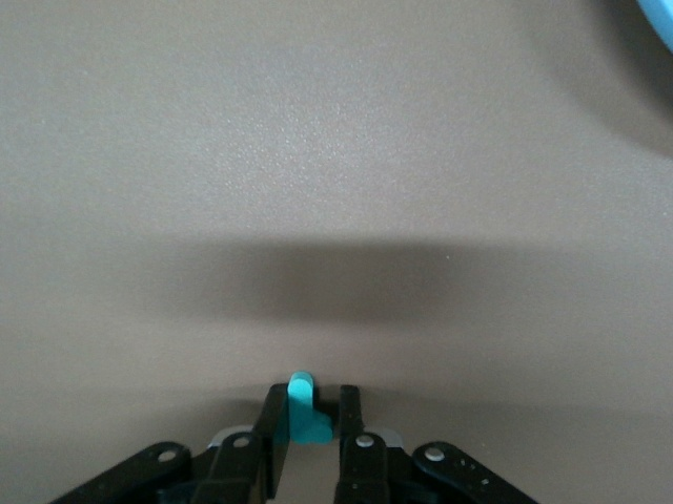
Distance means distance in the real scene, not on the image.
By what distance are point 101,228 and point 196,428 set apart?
0.084 m

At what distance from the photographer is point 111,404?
0.510ft

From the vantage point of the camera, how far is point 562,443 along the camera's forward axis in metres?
0.159

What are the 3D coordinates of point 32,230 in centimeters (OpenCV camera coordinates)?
(-11.3, -1.0, 14.8)

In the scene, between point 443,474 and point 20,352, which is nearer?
point 443,474

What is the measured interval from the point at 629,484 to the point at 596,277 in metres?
0.086

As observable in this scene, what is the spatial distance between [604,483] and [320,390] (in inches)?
4.71

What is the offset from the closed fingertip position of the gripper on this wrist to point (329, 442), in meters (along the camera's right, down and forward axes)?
(0.006, 0.010, -0.006)

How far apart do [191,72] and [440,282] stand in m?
0.117

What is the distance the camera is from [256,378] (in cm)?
15.5

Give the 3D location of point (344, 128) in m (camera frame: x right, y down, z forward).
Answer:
(0.002, -0.046, 0.145)

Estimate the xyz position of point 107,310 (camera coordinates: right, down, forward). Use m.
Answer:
(-0.087, 0.020, 0.152)

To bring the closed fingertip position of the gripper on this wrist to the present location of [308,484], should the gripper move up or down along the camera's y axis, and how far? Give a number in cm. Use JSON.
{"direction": "down", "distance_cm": 2.8}

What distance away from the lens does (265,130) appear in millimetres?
145

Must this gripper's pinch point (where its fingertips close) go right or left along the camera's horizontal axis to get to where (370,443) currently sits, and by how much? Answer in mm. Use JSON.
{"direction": "right", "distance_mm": 19}

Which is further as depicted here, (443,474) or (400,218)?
(400,218)

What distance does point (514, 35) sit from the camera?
14.2 cm

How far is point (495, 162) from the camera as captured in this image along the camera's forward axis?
0.147 meters

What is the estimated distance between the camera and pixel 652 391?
0.157 m

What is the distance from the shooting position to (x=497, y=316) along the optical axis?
153 mm

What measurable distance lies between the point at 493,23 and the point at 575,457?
167 millimetres

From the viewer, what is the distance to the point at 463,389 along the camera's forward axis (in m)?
0.156

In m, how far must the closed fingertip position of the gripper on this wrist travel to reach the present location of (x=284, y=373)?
0.023

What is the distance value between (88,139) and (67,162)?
0.011m

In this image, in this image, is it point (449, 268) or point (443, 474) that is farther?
point (449, 268)
